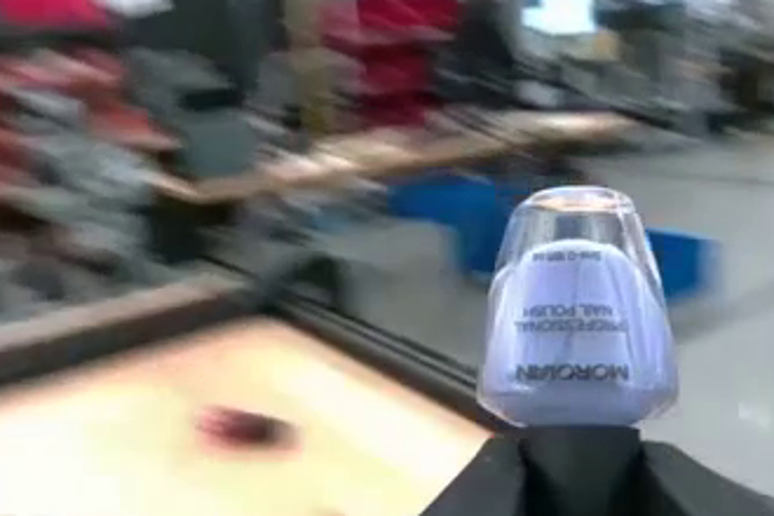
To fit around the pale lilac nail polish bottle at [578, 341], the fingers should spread 23 millimetres.
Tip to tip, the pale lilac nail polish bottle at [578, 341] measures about 32 millimetres.
